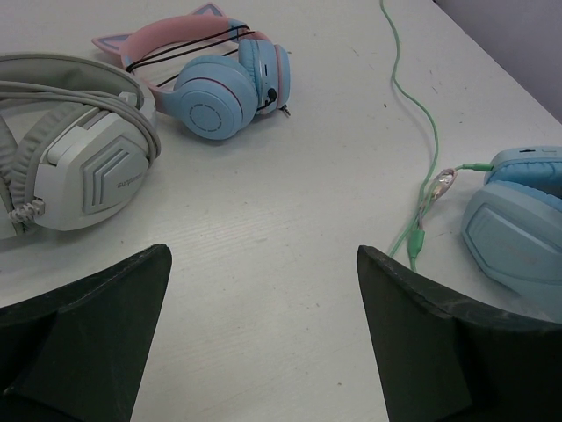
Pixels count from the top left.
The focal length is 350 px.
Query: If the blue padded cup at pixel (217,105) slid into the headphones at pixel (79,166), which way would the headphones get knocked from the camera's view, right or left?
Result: left
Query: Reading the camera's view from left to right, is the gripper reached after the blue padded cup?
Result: yes
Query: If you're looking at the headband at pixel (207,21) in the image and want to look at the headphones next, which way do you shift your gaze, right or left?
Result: left
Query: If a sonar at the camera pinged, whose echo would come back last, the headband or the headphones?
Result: the headband
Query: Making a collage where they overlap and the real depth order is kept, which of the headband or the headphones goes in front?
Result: the headphones
